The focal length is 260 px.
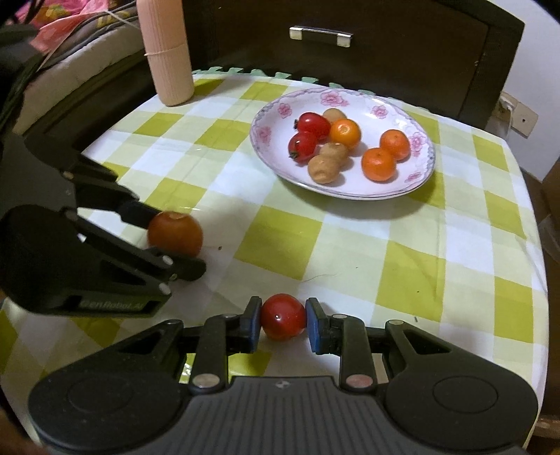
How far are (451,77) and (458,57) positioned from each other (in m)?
0.035

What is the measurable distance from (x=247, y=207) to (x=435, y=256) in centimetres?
16.9

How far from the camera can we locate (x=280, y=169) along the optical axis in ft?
0.698

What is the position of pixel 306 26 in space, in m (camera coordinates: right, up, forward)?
(0.037, 0.322, 0.287)

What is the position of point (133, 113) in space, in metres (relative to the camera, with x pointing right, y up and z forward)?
(-0.232, 0.203, 0.325)

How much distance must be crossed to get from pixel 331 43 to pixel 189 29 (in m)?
0.272

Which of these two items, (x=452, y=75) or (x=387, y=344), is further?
(x=452, y=75)

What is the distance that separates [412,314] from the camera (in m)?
0.170

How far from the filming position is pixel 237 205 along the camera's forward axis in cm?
22.8

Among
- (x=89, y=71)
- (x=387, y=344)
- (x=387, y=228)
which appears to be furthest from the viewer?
(x=89, y=71)

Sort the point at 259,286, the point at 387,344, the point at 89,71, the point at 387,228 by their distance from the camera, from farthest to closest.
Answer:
the point at 89,71
the point at 387,228
the point at 259,286
the point at 387,344

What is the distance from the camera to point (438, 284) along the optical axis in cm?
18.0

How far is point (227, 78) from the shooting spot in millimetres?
366

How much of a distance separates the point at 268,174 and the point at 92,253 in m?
0.185

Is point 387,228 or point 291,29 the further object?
point 291,29

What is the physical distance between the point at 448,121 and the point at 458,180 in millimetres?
125

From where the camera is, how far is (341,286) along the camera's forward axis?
7.31 inches

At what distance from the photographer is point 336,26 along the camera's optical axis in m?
0.271

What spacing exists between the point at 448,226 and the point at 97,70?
50.7 cm

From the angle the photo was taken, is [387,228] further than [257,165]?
No

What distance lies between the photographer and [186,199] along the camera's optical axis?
0.232 m

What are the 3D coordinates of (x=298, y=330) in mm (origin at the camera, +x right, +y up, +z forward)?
(9, -46, 133)

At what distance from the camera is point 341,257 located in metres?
0.198
